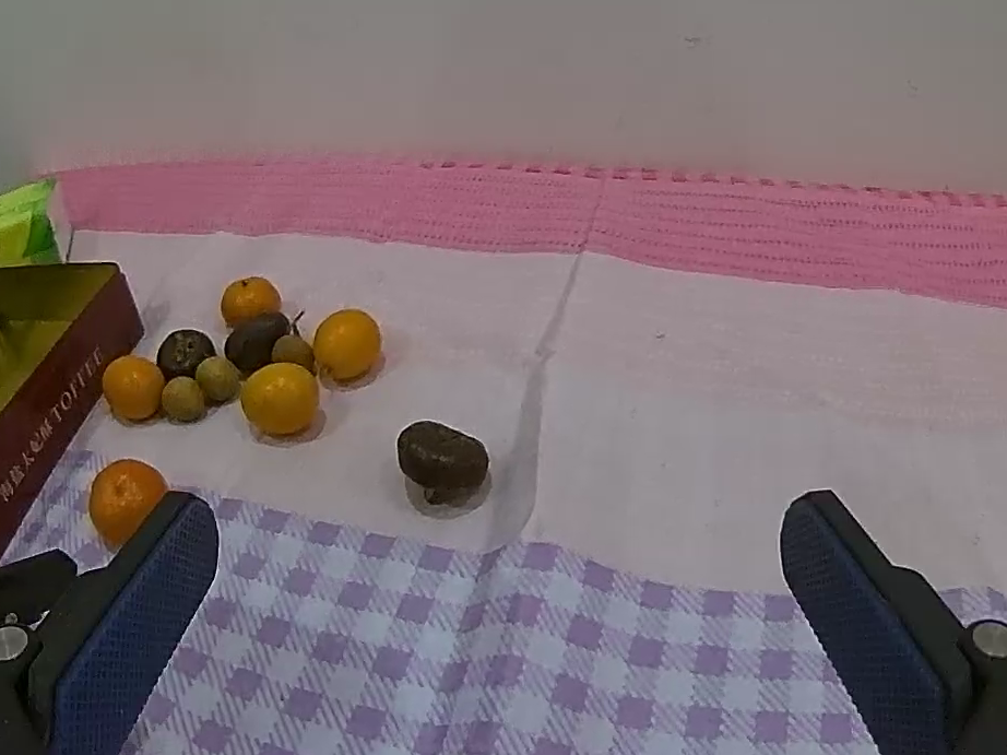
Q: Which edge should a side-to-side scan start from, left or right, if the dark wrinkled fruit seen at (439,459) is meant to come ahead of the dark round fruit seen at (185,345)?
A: Right
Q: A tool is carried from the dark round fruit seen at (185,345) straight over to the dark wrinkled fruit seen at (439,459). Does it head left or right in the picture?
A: Right
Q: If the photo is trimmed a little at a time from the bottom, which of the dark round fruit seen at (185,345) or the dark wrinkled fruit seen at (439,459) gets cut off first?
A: The dark wrinkled fruit
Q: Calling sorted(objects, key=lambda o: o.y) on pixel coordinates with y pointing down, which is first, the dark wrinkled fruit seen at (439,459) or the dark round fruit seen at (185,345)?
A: The dark round fruit
